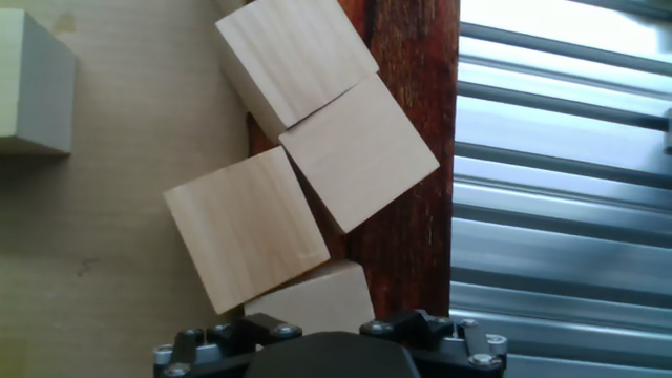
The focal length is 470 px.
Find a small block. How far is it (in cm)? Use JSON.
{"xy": [238, 209], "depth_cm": 22.1}
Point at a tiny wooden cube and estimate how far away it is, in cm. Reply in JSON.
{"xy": [297, 58], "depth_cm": 23.3}
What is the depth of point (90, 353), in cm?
26.1
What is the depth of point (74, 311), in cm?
26.1
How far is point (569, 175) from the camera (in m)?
0.315
